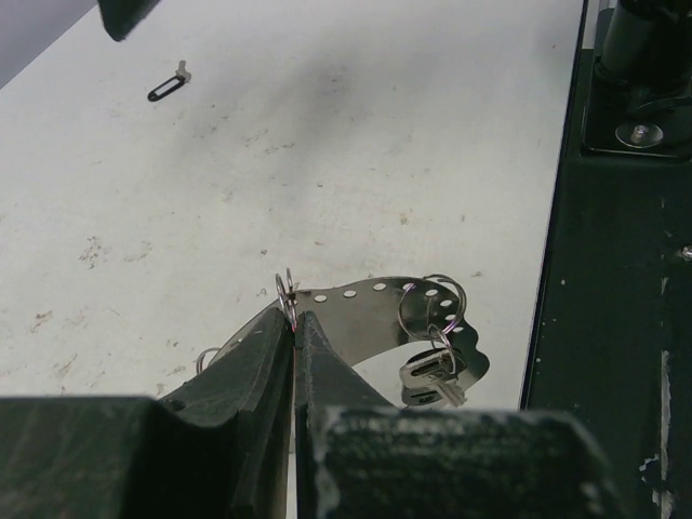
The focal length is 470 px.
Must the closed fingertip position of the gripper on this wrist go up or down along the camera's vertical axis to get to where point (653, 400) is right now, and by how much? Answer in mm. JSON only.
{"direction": "down", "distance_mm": 55}

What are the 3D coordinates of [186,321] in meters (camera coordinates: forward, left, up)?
(0.331, 0.116, -0.045)

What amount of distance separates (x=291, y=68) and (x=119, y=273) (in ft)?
0.945

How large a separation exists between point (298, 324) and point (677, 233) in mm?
292

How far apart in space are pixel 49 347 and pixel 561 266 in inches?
14.57

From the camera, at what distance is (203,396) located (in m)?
0.077

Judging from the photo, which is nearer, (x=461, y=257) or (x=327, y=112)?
(x=461, y=257)

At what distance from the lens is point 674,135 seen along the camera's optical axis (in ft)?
1.166

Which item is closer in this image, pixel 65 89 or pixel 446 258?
pixel 446 258

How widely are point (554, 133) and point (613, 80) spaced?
64 millimetres

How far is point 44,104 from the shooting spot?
56.0cm

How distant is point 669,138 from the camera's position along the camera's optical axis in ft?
1.163

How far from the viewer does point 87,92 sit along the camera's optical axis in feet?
1.830

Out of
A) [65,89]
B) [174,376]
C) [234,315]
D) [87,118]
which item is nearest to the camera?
[174,376]

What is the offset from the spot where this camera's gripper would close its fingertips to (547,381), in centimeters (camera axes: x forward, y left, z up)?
(12.2, -13.0, -5.0)

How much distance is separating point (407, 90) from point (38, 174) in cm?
39.1

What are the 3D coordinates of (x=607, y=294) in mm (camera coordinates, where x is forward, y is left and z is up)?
(296, -158, -22)

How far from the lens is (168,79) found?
541 mm

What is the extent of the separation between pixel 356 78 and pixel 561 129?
7.91 inches

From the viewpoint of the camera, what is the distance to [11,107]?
0.570 metres

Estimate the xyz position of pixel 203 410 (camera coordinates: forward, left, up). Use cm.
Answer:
(6.9, 2.1, -2.3)

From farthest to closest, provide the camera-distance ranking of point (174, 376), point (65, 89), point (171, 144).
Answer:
point (65, 89)
point (171, 144)
point (174, 376)

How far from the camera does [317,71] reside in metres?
0.495

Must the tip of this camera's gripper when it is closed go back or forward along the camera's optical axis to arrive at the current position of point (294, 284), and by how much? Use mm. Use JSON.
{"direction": "forward", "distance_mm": 186}

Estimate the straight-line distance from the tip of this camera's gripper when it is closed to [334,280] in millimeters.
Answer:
184

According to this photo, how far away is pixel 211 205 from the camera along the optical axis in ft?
1.308
